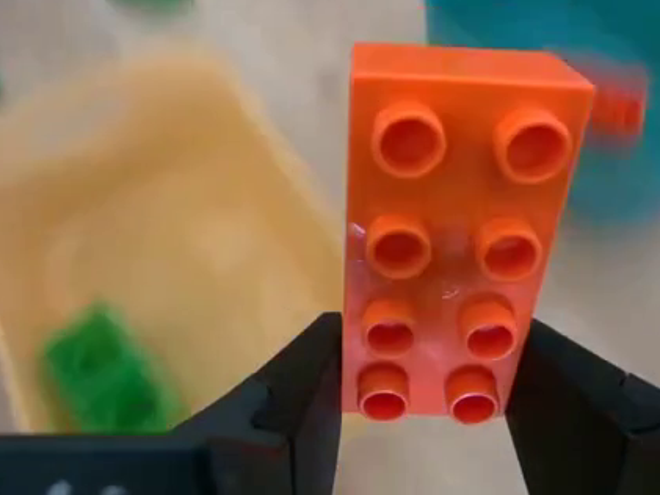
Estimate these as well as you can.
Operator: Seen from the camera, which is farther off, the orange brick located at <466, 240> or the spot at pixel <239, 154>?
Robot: The spot at pixel <239, 154> is more distant.
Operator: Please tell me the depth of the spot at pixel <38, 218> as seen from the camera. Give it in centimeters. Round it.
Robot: Roughly 27 cm from the viewpoint.
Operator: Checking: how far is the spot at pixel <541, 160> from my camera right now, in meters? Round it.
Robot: The spot at pixel <541, 160> sits about 0.07 m away.
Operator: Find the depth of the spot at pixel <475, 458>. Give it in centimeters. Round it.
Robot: The spot at pixel <475, 458> sits about 22 cm away.
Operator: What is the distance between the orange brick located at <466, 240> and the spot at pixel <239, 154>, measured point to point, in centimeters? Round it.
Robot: Somewhere around 22 cm.
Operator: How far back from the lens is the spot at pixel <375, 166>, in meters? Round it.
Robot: 0.07 m or so.
